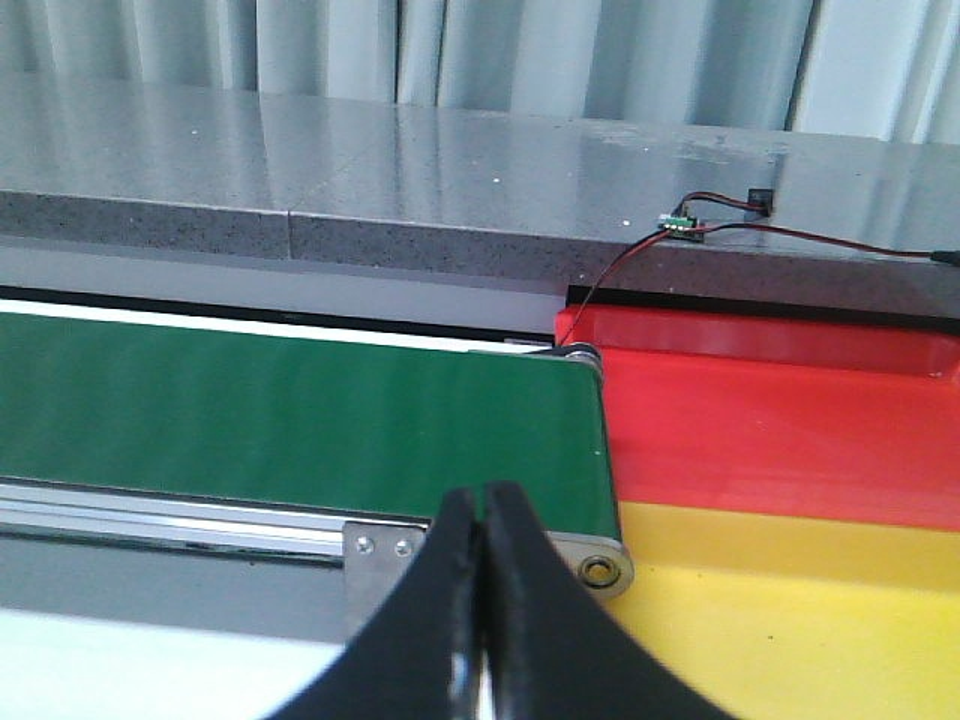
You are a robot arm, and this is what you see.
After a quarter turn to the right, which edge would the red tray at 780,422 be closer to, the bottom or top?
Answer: Bottom.
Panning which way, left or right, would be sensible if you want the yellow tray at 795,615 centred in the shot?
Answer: Right.
